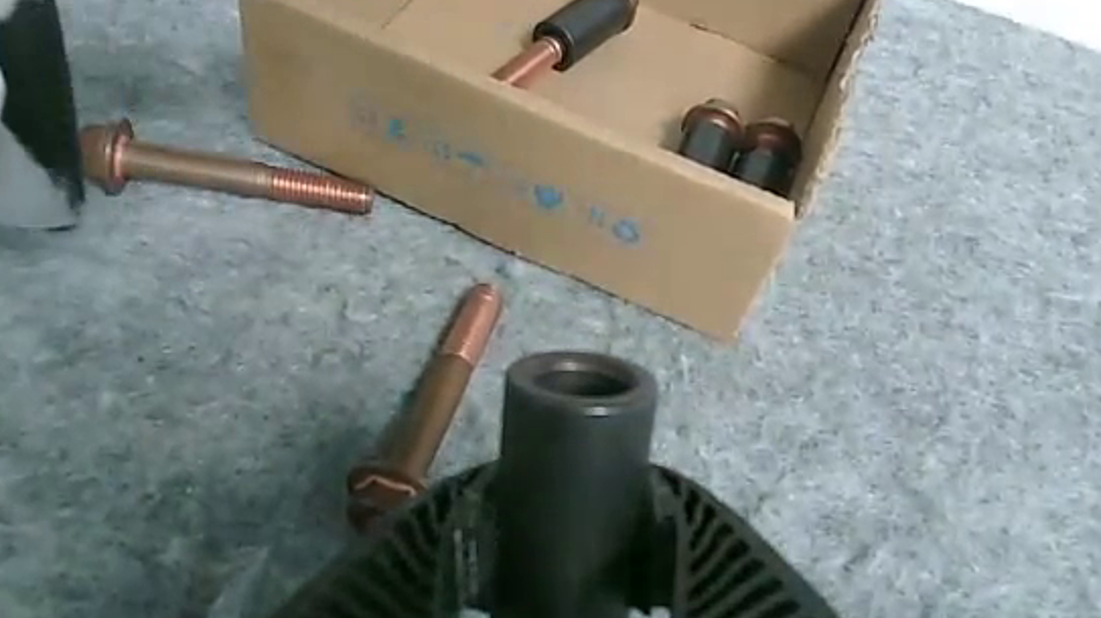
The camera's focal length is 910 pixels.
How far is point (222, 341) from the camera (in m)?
0.222
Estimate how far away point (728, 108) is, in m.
0.294
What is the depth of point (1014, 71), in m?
0.384
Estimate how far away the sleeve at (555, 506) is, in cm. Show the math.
Real span ~ 2.1 cm
Endpoints: (488, 499), (643, 517)
Span in pixels = sqrt((643 - 488)**2 + (517 - 499)**2) = 156 px
Distance from the camera = focal length * real span / span in pixels = 910 * 2.1 / 156 = 12.2 cm
